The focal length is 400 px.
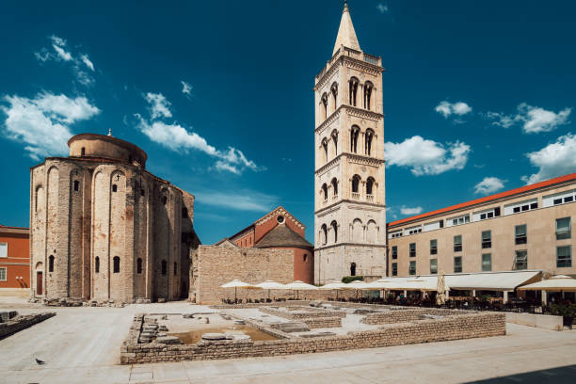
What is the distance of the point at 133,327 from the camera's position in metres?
17.4

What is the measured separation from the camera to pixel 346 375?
36.2ft

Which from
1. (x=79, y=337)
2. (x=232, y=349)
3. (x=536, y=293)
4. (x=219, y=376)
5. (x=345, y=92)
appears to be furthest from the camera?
(x=345, y=92)

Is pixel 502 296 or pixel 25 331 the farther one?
pixel 502 296

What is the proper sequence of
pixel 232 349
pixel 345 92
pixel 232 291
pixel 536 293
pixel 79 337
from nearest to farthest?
pixel 232 349 < pixel 79 337 < pixel 536 293 < pixel 232 291 < pixel 345 92

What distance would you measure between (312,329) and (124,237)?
3042cm

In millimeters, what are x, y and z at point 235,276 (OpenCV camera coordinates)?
(-5361, 8646, 41188)

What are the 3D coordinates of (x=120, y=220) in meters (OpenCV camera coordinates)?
(-18.00, 3.09, 43.25)

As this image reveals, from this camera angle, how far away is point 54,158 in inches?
1676

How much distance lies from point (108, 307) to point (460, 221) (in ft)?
125

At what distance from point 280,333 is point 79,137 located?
4349cm

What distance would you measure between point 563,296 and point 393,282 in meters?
13.2

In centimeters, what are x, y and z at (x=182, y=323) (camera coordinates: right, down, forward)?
(-592, 734, 2244)

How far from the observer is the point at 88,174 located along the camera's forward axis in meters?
43.7

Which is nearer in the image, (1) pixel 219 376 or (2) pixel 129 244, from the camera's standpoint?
(1) pixel 219 376

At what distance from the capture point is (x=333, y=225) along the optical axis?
170 ft

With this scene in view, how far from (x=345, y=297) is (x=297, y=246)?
40.3ft

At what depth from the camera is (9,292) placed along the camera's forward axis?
46656 millimetres

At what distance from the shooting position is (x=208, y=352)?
12.6 meters

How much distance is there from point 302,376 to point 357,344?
13.8 feet

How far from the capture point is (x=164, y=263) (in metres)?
49.3

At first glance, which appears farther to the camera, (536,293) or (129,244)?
(129,244)

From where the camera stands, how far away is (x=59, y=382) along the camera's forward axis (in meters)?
10.2
